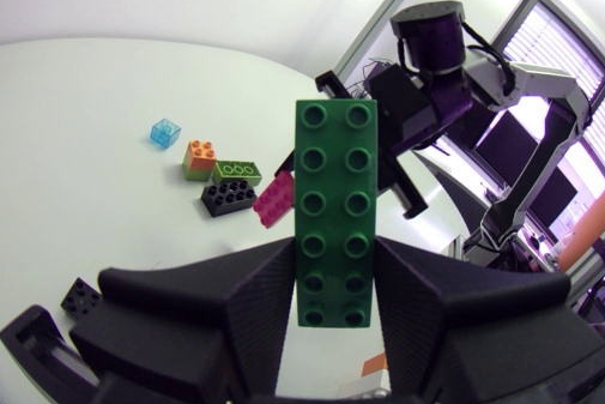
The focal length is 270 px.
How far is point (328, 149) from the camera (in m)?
0.10
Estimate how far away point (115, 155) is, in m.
0.25
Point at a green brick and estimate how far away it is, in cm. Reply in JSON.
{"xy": [336, 136], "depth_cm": 10.4}
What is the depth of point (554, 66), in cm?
179.6
